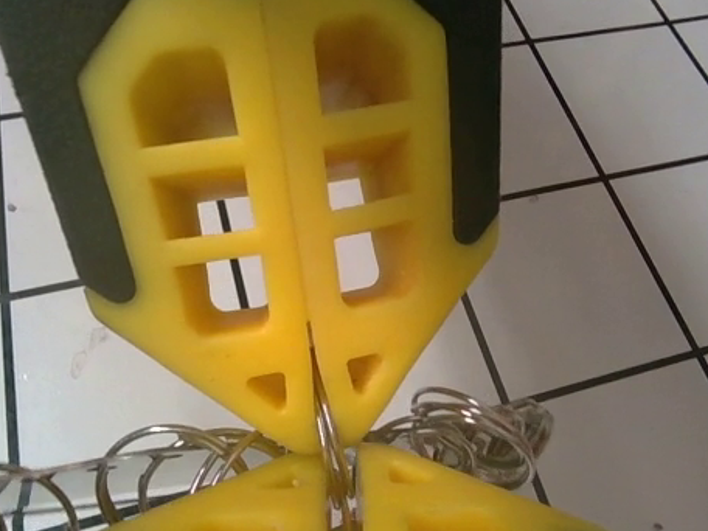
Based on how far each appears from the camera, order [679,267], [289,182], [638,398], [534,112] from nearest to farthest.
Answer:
[289,182]
[638,398]
[679,267]
[534,112]

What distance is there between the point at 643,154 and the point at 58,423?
321mm

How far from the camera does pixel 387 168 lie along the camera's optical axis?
8.2cm

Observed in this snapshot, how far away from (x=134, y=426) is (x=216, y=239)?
7.80 inches

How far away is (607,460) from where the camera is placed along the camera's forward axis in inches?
10.45

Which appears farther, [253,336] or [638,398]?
[638,398]

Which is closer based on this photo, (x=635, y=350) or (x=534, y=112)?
(x=635, y=350)

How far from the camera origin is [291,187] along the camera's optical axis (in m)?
0.073

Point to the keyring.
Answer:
(331,471)

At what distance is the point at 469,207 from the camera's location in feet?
0.259

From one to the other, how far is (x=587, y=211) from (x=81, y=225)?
0.966 ft

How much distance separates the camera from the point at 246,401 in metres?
0.082

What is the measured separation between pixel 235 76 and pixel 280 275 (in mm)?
25

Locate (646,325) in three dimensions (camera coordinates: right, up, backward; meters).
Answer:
(0.139, -0.028, -0.296)

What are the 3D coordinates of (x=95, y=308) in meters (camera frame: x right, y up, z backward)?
(-0.032, -0.005, -0.074)

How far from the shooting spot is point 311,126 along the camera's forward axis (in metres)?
0.070

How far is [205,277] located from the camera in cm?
8.4

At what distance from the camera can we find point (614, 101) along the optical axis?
14.05 inches
